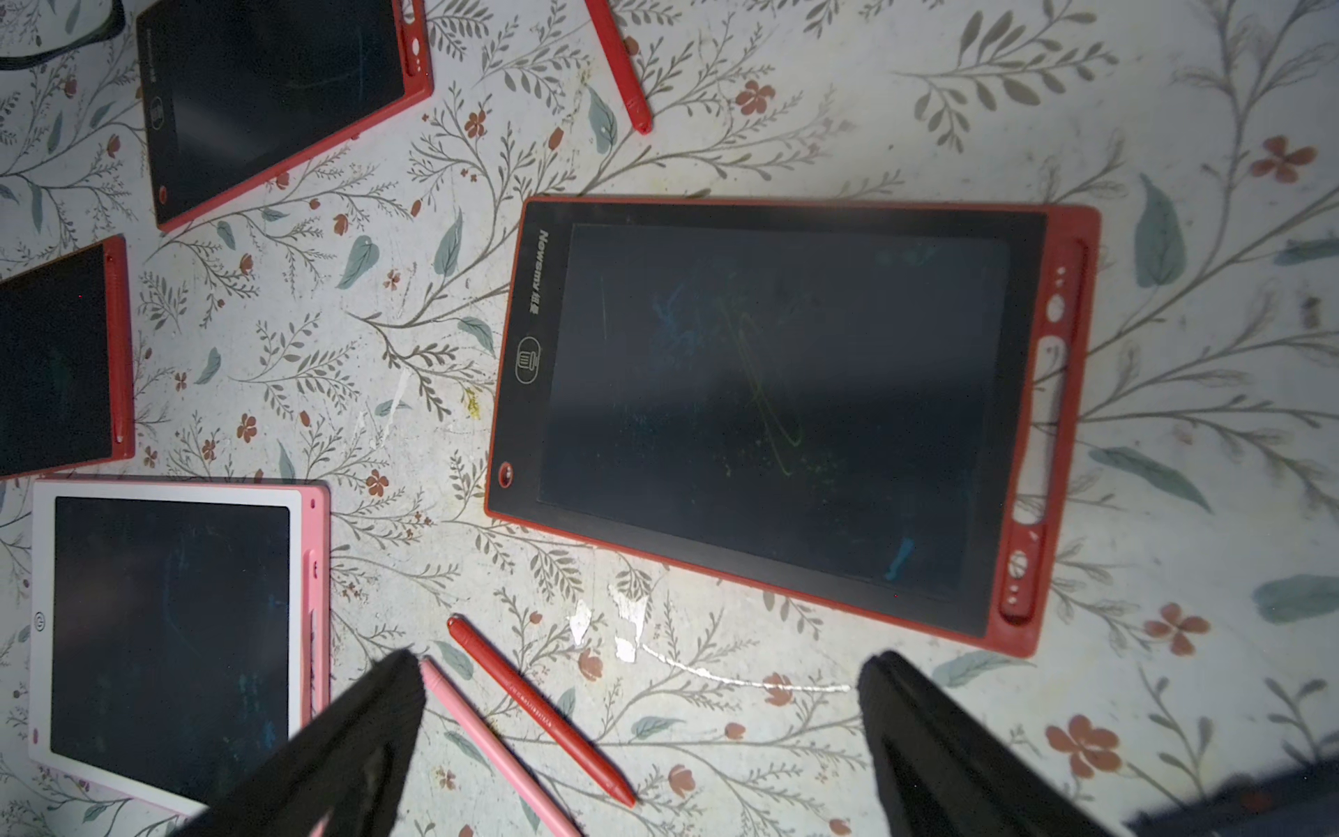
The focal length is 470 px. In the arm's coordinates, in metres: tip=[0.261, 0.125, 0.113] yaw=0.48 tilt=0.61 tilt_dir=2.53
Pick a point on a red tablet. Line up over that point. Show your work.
Red tablet: at (764, 416)
Going straight down, the gripper lands at: (726, 564)
Gap right in the image ≈ 0.016 m
Gap up in the image ≈ 0.056 m
Image right, in the arm's axes = (cos(yaw), sin(yaw)) = (cos(0.48), sin(0.48)) = (0.887, 0.462)
Image up, in the arm's axes = (-sin(yaw), cos(yaw)) = (-0.462, 0.887)
Move = gap right × image right + gap up × image up = 0.016 × (0.887, 0.462) + 0.056 × (-0.462, 0.887) = (-0.012, 0.057) m
New position = tip + move = (0.261, 0.125) + (-0.012, 0.057) = (0.249, 0.182) m
Length of the move = √((-0.012)² + 0.057²) = 0.058 m
Lined up to begin with (within 0.02 m)? 0.058 ≥ 0.02, so no
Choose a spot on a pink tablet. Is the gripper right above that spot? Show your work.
Pink tablet: at (178, 573)
Going straight down, the gripper lands at: (726, 564)
Gap right in the image ≈ -0.336 m
Gap up in the image ≈ -0.033 m
Image right, in the arm's axes = (cos(yaw), sin(yaw)) = (cos(0.48), sin(0.48)) = (0.887, 0.462)
Image up, in the arm's axes = (-sin(yaw), cos(yaw)) = (-0.462, 0.887)
Move = gap right × image right + gap up × image up = -0.336 × (0.887, 0.462) + (-0.033) × (-0.462, 0.887) = (-0.283, -0.185) m
New position = tip + move = (0.261, 0.125) + (-0.283, -0.185) = (-0.022, -0.060) m
Length of the move = √((-0.283)² + (-0.185)²) = 0.338 m
Lined up (within 0.02 m)? 0.338 ≥ 0.02, so no
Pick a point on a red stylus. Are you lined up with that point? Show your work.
Red stylus: at (616, 65)
Going straight down, the gripper lands at: (726, 564)
Gap right in the image ≈ -0.048 m
Gap up in the image ≈ 0.203 m
Image right, in the arm's axes = (cos(yaw), sin(yaw)) = (cos(0.48), sin(0.48)) = (0.887, 0.462)
Image up, in the arm's axes = (-sin(yaw), cos(yaw)) = (-0.462, 0.887)
Move = gap right × image right + gap up × image up = -0.048 × (0.887, 0.462) + 0.203 × (-0.462, 0.887) = (-0.136, 0.158) m
New position = tip + move = (0.261, 0.125) + (-0.136, 0.158) = (0.125, 0.283) m
Length of the move = √((-0.136)² + 0.158²) = 0.208 m
Lined up (within 0.02 m)? 0.208 ≥ 0.02, so no
